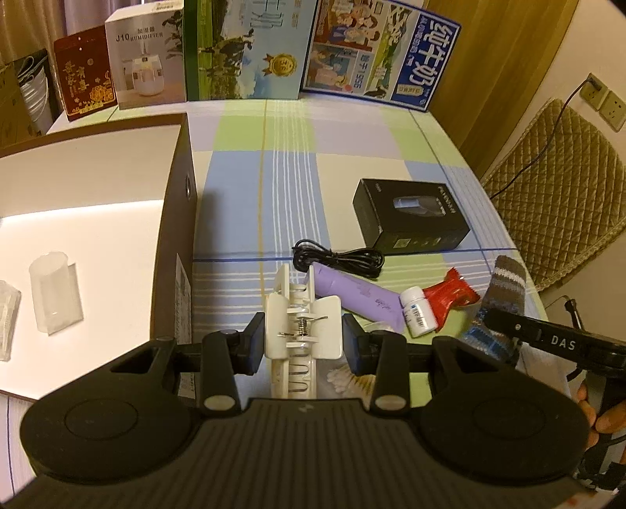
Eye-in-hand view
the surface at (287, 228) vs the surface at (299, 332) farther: The surface at (287, 228)
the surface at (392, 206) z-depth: 306 mm
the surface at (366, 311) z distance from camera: 269 mm
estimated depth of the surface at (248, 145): 394 mm
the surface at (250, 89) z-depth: 449 mm
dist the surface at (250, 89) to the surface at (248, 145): 142 mm
